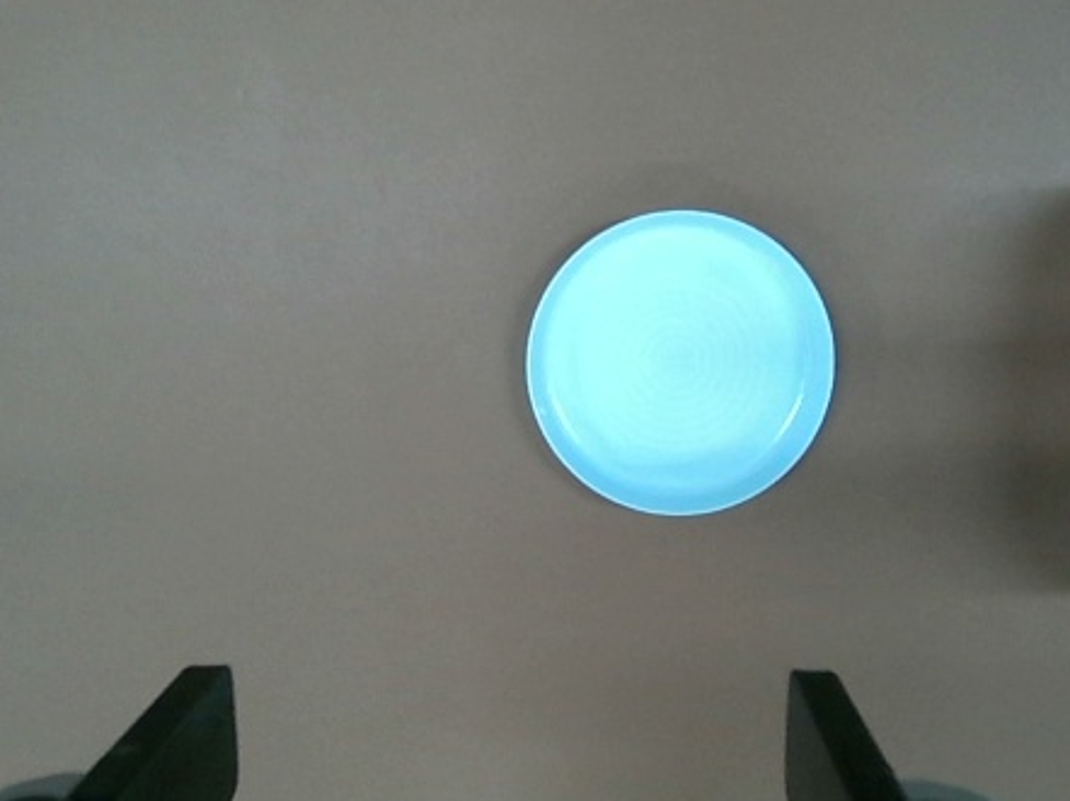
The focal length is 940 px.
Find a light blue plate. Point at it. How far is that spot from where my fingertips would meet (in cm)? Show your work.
Where the fingertips would meet: pixel (510, 723), depth: about 16.4 cm
Light blue plate: pixel (681, 364), depth: about 58.1 cm
Forward = object depth - fingertip depth = 58.1 - 16.4 = 41.7 cm
Right of the fingertips: about 8.0 cm
Down from the fingertips: about -6.5 cm
Distance = sqrt(forward^2 + right^2 + down^2) = sqrt(41.7^2 + 8.0^2 + (-6.5)^2) = 43.0 cm
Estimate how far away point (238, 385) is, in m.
0.592
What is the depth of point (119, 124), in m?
0.576
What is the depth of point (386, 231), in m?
0.580
